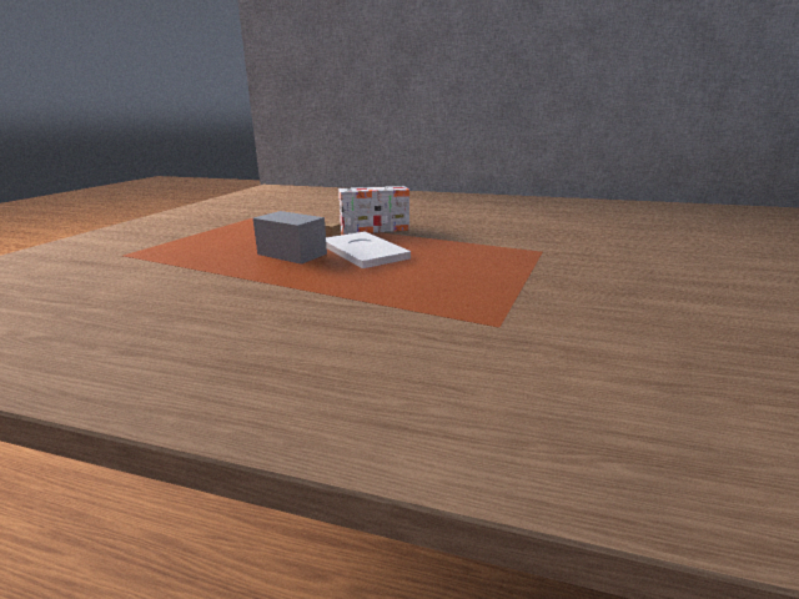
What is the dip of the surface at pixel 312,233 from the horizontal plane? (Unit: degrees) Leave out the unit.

90

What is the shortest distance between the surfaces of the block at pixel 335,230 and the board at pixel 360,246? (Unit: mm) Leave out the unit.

18

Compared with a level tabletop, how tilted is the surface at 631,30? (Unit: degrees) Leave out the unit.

90

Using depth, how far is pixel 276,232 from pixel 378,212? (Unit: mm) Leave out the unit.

198

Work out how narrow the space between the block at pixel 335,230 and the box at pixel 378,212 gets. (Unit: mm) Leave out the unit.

13

